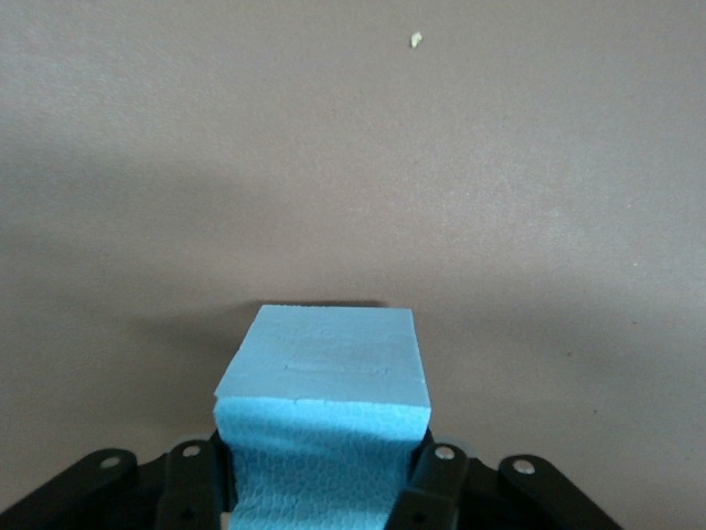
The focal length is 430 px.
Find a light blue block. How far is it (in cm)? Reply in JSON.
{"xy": [322, 405], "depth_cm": 11.1}
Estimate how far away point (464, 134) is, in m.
0.18
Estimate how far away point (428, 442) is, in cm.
12.5
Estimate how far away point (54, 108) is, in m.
0.16
